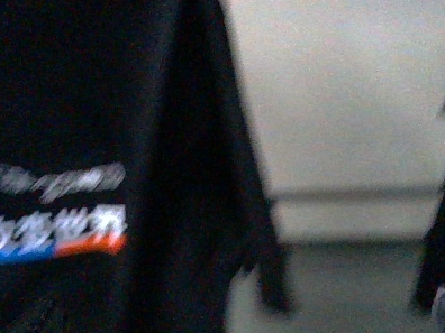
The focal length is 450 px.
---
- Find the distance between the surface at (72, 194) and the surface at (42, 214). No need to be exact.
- 3 centimeters.
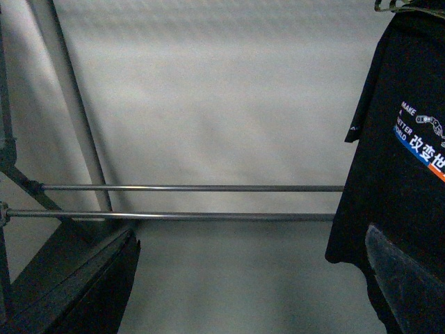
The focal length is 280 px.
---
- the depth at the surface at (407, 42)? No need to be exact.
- 60 centimeters.
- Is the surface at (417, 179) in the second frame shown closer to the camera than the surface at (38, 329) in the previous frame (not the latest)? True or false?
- False.
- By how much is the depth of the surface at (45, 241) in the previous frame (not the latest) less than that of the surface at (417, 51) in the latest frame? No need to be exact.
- 24 centimeters.
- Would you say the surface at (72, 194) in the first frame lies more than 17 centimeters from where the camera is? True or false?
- True.
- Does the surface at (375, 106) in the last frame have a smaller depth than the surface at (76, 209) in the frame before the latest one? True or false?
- False.
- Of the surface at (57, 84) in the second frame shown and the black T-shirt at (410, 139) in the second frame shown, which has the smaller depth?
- The black T-shirt at (410, 139) in the second frame shown.
